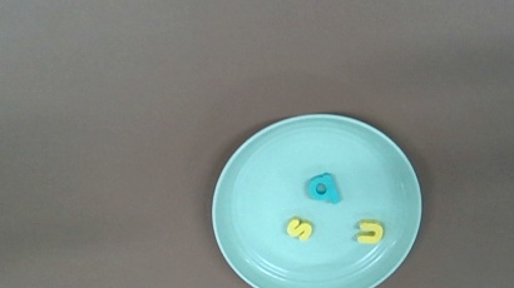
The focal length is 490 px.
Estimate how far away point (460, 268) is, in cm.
51.0
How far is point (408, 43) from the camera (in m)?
0.416
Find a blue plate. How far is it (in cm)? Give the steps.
Pixel: (272, 183)
Endpoints: (213, 209), (420, 209)
Span in the image = 420 - 213 = 207 px
Actual span ~ 19.5 cm
Depth = focal length * actual span / span in the image = 490 * 19.5 / 207 = 46.2 cm
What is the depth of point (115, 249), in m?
0.505
